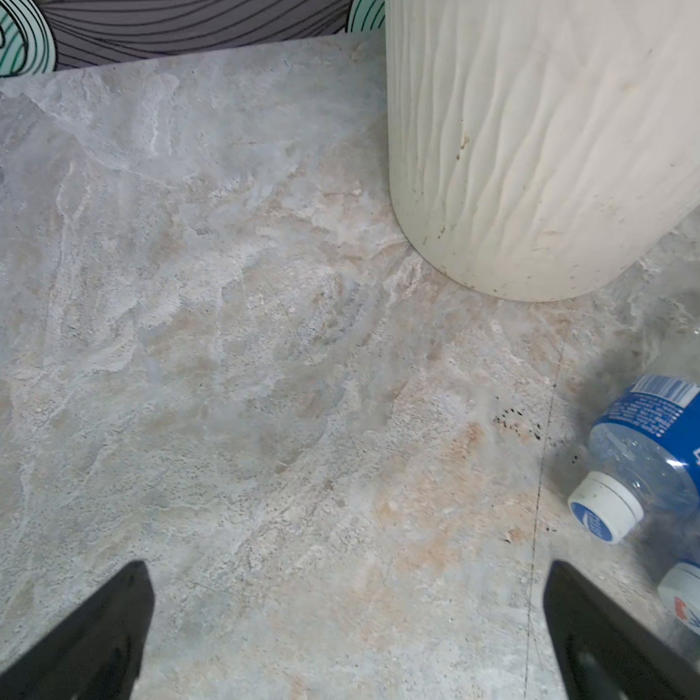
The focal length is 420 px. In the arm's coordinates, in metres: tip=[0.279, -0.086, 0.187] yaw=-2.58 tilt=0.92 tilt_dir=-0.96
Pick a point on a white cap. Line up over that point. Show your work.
White cap: pixel (605, 505)
Spot straight below the gripper: (360, 565)
Gap right in the picture ~ 0.132 m
Gap up in the picture ~ 0.027 m
Picture right, in the arm's axes = (cos(yaw), sin(yaw)) = (cos(-2.58), sin(-2.58)) = (-0.846, -0.533)
Picture up, in the arm's axes = (-sin(yaw), cos(yaw)) = (0.533, -0.846)
Move = gap right * picture right + gap up * picture up = 0.132 * (-0.846, -0.533) + 0.027 * (0.533, -0.846) = (-0.097, -0.093) m
Target = tip + move = (0.279, -0.086) + (-0.097, -0.093) = (0.182, -0.179) m
Length of the move = sqrt((-0.097)**2 + (-0.093)**2) = 0.134 m
Lined up before the move (within 0.02 m)? 0.134 >= 0.02, so no
